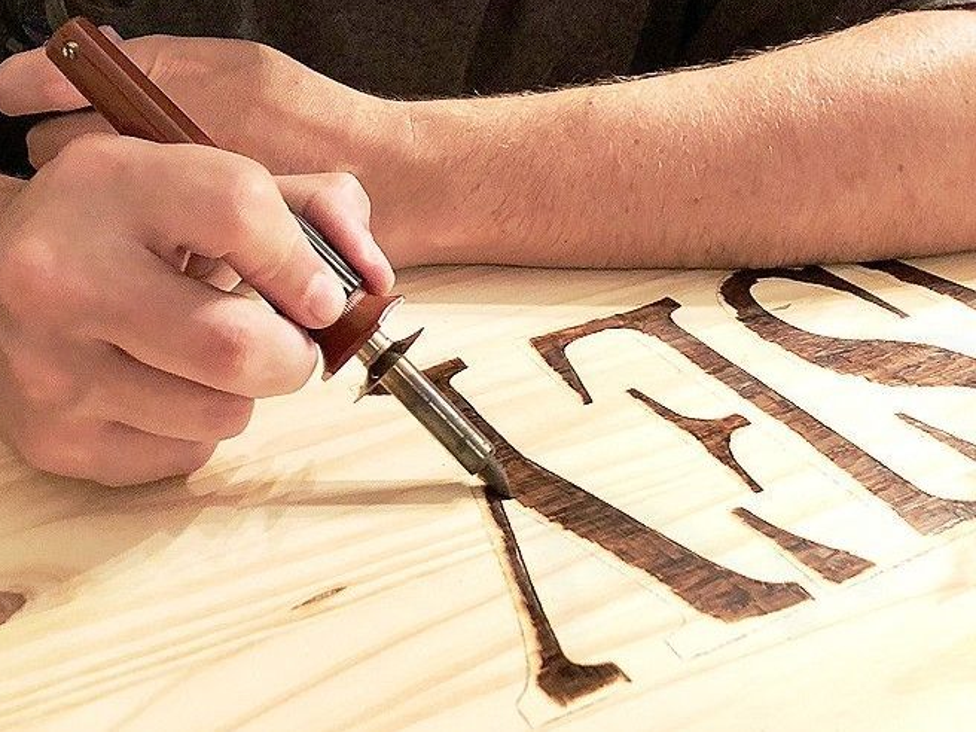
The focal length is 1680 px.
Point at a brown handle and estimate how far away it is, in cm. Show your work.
Position in the image: (176, 125)
Endpoints: (60, 27), (366, 339)
Apparent size = sqrt((366 - 60)^2 + (339 - 27)^2) = 437 px
True size: about 11.8 cm
Depth = focal length * true size / apparent size = 1680 * 11.8 / 437 = 45.4 cm
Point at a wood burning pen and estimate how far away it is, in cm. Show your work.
Position in the image: (359, 313)
Endpoints: (60, 27), (511, 496)
Apparent size = sqrt((511 - 60)^2 + (496 - 27)^2) = 651 px
True size: about 17.5 cm
Depth = focal length * true size / apparent size = 1680 * 17.5 / 651 = 45.2 cm
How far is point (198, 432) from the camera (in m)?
0.449
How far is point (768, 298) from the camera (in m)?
0.548
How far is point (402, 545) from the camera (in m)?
0.440
